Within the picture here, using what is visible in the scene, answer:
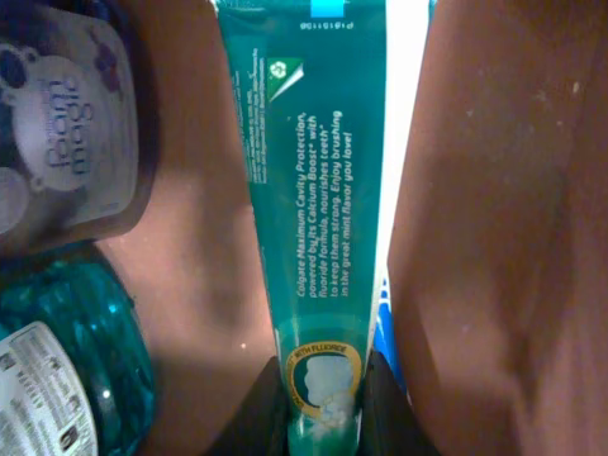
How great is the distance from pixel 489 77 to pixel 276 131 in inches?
3.99

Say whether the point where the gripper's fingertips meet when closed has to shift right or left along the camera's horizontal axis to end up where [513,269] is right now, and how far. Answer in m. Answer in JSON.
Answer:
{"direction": "right", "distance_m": 0.073}

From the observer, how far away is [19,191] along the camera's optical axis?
0.091 m

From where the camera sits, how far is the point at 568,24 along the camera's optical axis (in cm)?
12.4

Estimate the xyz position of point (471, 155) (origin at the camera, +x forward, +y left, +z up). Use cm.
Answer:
(13.7, -5.6, 2.4)

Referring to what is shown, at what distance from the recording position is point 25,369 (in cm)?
12.0

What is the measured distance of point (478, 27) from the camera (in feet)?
0.419

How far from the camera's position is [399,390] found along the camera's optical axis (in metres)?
0.075

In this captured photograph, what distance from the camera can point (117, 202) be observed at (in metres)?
0.131

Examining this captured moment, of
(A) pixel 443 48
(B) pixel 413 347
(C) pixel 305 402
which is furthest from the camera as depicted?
(B) pixel 413 347

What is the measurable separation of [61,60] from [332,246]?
0.276 feet

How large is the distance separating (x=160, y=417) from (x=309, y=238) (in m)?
0.158

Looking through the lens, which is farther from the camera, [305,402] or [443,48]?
[443,48]

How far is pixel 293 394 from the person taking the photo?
0.245 feet

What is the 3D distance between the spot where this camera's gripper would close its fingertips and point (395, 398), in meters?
0.029

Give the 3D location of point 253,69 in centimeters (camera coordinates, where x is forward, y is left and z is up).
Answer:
(5.7, 0.7, 2.2)

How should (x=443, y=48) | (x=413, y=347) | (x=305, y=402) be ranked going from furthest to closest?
(x=413, y=347) > (x=443, y=48) > (x=305, y=402)

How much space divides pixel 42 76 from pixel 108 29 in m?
0.037

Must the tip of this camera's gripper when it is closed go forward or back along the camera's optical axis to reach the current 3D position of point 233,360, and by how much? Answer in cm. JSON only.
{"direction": "forward", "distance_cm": 7.5}

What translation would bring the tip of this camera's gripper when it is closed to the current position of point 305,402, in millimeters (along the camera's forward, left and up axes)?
(-20, 1, 3)

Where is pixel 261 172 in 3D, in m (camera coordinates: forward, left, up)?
(0.062, 0.006, 0.008)

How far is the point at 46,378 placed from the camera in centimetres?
12.4

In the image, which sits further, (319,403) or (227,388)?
(227,388)

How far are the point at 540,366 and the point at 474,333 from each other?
28 mm

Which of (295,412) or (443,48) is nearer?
(295,412)

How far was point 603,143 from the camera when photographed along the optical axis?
13.1 cm

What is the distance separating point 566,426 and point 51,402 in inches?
7.10
